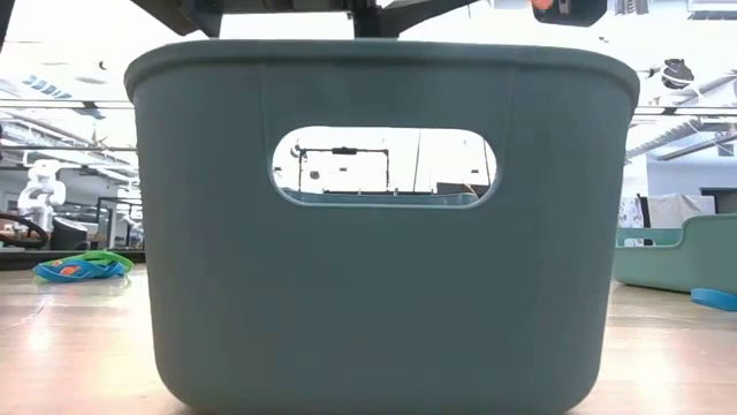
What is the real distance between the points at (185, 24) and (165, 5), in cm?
2.5
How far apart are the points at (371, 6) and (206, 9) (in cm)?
12.4
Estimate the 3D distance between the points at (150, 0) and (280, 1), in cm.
10.7
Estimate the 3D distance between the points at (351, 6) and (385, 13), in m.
0.031
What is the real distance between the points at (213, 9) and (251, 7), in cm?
3.3
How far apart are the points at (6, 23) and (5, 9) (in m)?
0.013
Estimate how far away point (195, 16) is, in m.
0.272
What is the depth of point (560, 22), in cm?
34.6
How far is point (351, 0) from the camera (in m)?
0.269
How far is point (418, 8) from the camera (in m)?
0.256
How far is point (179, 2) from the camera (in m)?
0.279
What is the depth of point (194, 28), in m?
0.323
